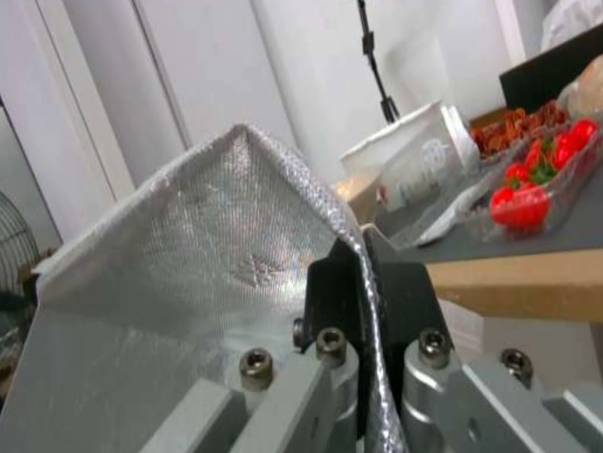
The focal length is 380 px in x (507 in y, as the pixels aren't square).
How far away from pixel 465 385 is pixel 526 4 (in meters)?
0.946

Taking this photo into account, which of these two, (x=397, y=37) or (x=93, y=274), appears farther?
(x=397, y=37)

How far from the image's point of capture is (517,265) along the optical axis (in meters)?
0.267

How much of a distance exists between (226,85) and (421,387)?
130.2 cm

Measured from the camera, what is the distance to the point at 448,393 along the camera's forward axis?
0.084 m

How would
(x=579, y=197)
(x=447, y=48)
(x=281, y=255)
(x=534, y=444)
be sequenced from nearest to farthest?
(x=534, y=444), (x=281, y=255), (x=579, y=197), (x=447, y=48)

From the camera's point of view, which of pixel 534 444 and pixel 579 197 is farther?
pixel 579 197

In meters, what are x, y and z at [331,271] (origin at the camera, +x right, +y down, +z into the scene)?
(0.010, 0.011, 0.120)

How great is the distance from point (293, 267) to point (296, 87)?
132.6cm

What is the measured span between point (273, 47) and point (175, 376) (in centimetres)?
137.9

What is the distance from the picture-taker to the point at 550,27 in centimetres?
69.7

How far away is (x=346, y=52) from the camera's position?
3.898 feet

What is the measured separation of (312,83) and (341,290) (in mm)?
1302

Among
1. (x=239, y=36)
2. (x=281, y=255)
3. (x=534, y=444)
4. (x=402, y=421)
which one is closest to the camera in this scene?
(x=534, y=444)

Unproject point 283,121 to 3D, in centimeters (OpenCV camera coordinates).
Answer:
(-6.3, -29.1, 142.0)

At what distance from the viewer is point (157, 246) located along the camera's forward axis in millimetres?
180

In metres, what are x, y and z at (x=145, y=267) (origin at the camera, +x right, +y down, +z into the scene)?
(-0.073, 0.015, 0.185)

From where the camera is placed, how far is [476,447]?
0.251 ft

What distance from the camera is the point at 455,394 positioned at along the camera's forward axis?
0.082 metres

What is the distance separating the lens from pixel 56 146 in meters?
1.071

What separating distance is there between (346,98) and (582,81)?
0.834m

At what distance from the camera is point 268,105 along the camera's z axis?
1396 mm

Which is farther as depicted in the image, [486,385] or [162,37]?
[162,37]
